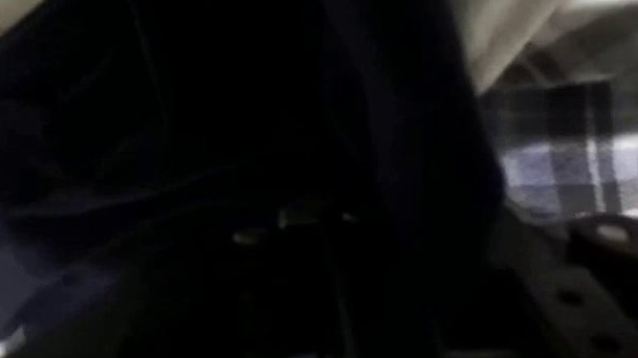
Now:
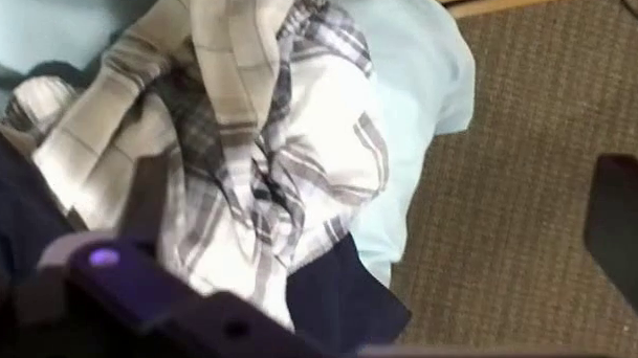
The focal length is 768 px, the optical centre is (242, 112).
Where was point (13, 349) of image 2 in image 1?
on the gripper
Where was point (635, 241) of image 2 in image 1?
on the gripper
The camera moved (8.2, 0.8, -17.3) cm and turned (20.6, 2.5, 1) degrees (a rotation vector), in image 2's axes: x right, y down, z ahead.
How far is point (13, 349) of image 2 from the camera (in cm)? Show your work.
Same point in image 1: it moves with the camera, so can't triangulate
Estimated depth ≈ 10.9 cm
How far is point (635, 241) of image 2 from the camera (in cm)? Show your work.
Same point in image 1: it moves with the camera, so can't triangulate
Estimated depth ≈ 14.3 cm
